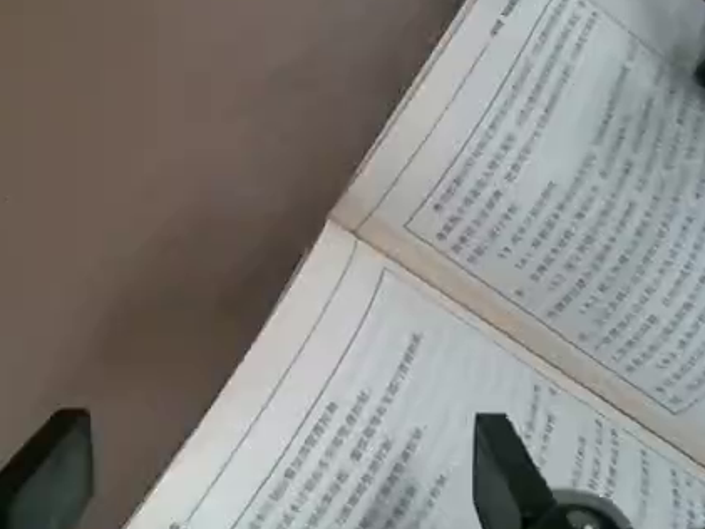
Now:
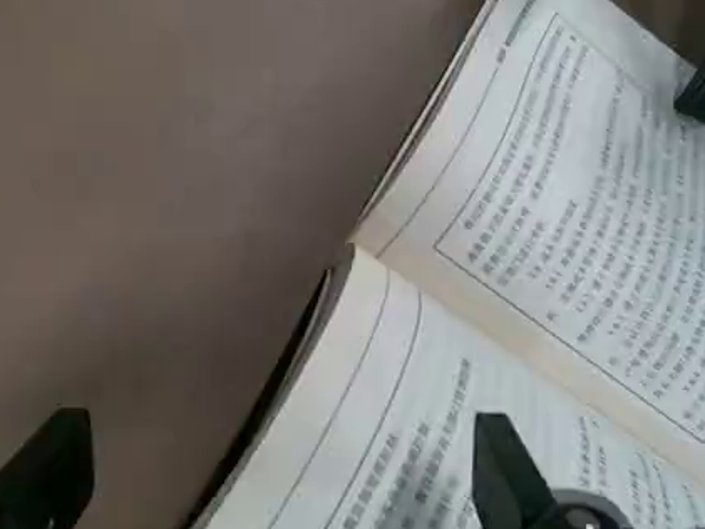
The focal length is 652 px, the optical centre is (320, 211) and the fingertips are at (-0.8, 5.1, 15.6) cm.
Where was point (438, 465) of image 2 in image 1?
[376, 430]
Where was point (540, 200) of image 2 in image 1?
[516, 181]
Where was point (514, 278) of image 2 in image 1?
[483, 257]
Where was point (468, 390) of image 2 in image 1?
[413, 364]
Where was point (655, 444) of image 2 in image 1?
[621, 412]
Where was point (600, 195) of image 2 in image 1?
[588, 173]
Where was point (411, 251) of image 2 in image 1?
[383, 229]
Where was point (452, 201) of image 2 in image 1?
[424, 183]
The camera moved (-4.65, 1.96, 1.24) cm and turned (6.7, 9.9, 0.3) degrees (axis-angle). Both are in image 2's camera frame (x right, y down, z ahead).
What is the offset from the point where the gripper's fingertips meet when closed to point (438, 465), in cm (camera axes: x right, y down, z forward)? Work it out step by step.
Match in image 1: (376, 430)
Lens distortion: small
With the camera's turn undone = (376, 430) rotated by (-6.7, -9.9, -0.3) degrees = (264, 519)
Shift in x = 264 - 438 = -174 px
Pixels from centre = 264 - 320 = -56 px
Depth = (focal length * move right - pixels from centre * move ahead) / shift = (652 * (-4.65) - (-56) * 1.24) / (-174) = (-3031.8 - (-69.44)) / (-174) = -2962.36 / (-174) = 17.0 cm
Right of the camera = (x - centre x) * depth / focal length = (438 - 320) * 17.0 / 652 = 3.1 cm
Down from the camera = (y - centre y) * depth / focal length = (465 - 211) * 17.0 / 652 = 6.6 cm
From the fingertips = (right, down, depth) - fingertips = (3.1, 6.6, 17.0) - (-0.8, 5.1, 15.6) = (3.9, 1.5, 1.4) cm
Between the fingers? maybe
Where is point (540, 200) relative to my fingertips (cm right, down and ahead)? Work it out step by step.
Match in image 1: (516, 181)
Lens distortion: small
With the camera's turn undone = (516, 181) rotated by (-6.7, -9.9, -0.3) degrees = (398, 257)
Shift in x = 398 - 540 = -142 px
Pixels from centre = 398 - 320 = 78 px
Depth = (focal length * move right - pixels from centre * move ahead) / shift = (652 * (-4.65) - 78 * 1.24) / (-142) = (-3031.8 - 96.72) / (-142) = -3128.52 / (-142) = 22.0 cm
Right of the camera = (x - centre x) * depth / focal length = (540 - 320) * 22.0 / 652 = 7.4 cm
Down from the camera = (y - centre y) * depth / focal length = (200 - 211) * 22.0 / 652 = -0.4 cm
From the fingertips = (right, down, depth) - fingertips = (7.4, -0.4, 22.0) - (-0.8, 5.1, 15.6) = (8.2, -5.5, 6.4) cm
Between the fingers? no
